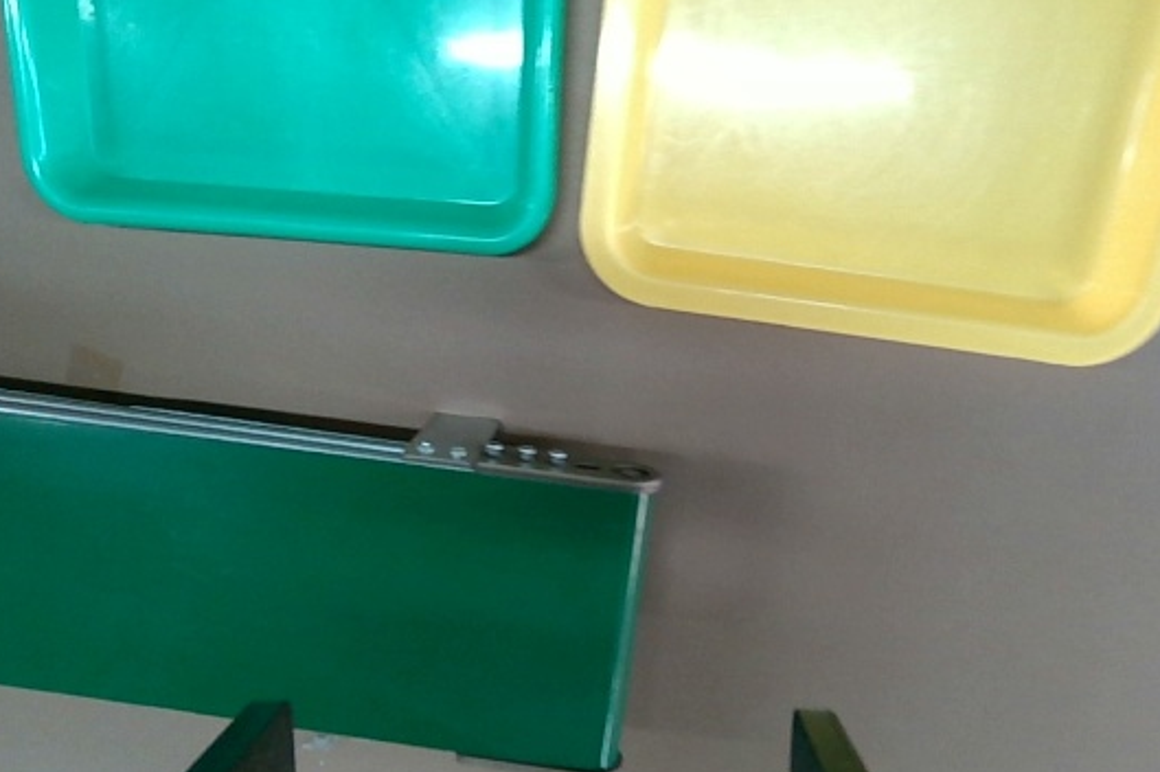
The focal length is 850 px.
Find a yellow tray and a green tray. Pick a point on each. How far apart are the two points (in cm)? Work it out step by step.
Yellow tray: at (895, 115), depth ≈ 38.2 cm
Green tray: at (281, 64), depth ≈ 39.9 cm
Difference in the image plane ≈ 28.6 cm
Depth difference = 39.9 − 38.2 = 1.7 cm
Total distance = √(difference in the image plane² + depth difference²) = √(28.6² + 1.7²) = 28.7 cm
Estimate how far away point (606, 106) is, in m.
0.368
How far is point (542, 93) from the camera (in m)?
0.374
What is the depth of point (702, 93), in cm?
38.6
